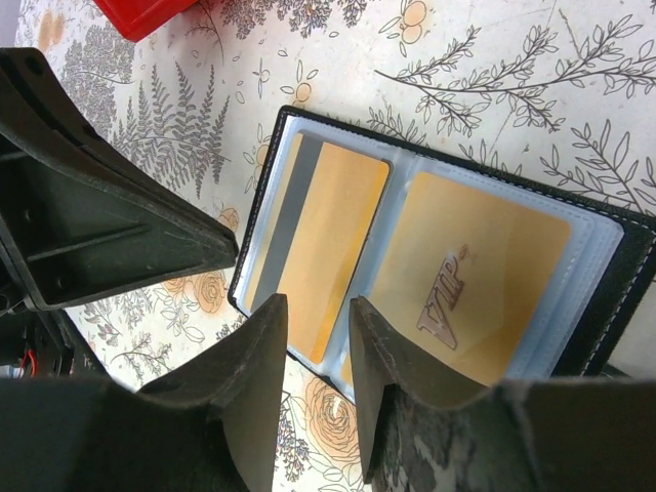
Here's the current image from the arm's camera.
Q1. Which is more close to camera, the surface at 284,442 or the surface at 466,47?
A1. the surface at 466,47

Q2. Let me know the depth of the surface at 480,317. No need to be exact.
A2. 6 inches

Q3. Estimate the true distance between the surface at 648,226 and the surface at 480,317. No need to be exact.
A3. 2 inches

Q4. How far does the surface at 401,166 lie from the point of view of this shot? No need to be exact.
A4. 6 inches

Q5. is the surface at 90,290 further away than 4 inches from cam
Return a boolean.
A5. true

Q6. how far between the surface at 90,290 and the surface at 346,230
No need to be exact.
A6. 4 inches

